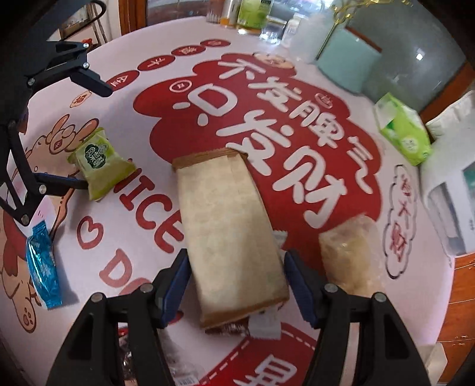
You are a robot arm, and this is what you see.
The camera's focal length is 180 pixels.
the green packet-the table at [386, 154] closer to camera - the green packet
width of the tan pack - 5 centimeters
the small silver-ended wrapper at [264, 326] to the tan pack at [225, 223] straight line - 7 centimeters
the tan pack distance to camera - 11 centimeters
the small silver-ended wrapper camera range - 10 centimeters
